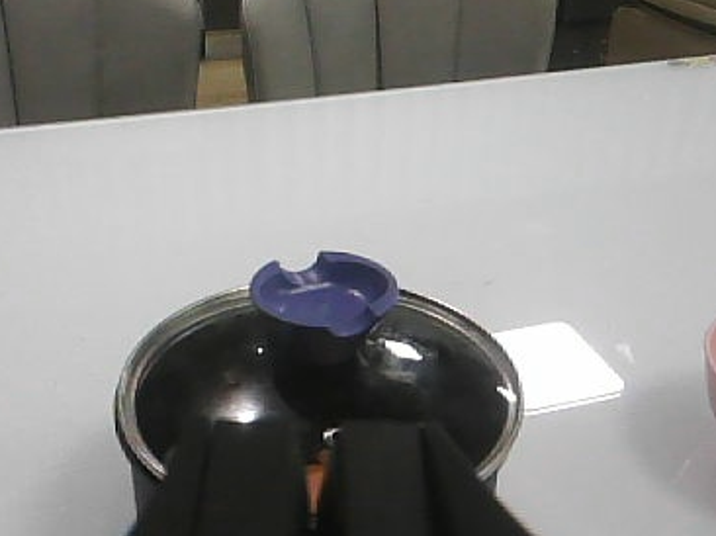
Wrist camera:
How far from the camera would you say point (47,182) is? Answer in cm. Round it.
around 79 centimetres
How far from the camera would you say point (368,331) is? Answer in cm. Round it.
around 38 centimetres
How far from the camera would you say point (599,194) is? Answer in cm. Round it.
around 80 centimetres
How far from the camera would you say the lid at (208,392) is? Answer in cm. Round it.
around 42 centimetres
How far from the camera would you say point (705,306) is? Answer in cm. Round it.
around 65 centimetres
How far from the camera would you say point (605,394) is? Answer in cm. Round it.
around 56 centimetres
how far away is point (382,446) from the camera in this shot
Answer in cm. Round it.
around 11 centimetres
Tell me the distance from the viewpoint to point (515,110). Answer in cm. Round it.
around 97 centimetres
